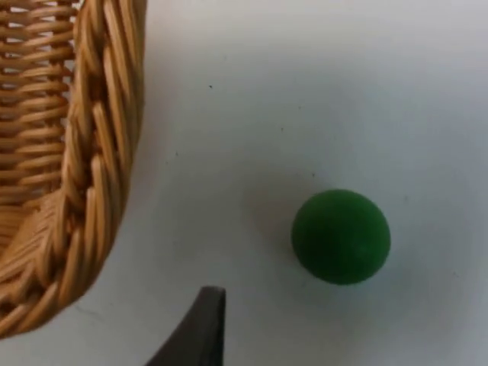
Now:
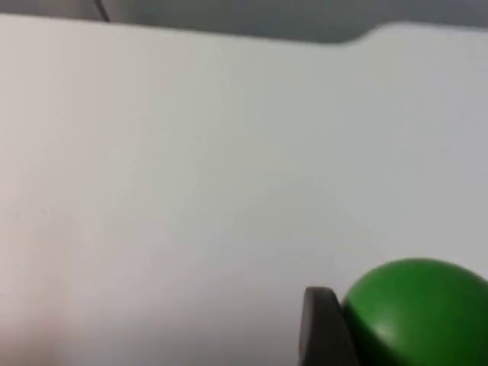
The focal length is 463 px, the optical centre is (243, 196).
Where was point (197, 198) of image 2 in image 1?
out of view
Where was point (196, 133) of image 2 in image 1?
out of view
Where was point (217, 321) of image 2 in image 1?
[356, 22]
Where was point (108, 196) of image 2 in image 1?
out of view
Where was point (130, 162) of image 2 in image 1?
out of view
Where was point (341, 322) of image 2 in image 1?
on the gripper
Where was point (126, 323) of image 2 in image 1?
[253, 14]
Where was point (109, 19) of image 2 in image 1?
out of view
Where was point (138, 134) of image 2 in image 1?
out of view
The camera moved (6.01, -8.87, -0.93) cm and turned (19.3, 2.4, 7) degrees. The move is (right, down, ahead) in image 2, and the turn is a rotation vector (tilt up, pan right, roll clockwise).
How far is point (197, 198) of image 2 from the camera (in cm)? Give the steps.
In image 1: out of view, so can't triangulate
Estimated depth ≈ 32.4 cm
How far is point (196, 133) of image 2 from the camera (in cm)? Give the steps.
In image 1: out of view, so can't triangulate
Estimated depth ≈ 34.7 cm
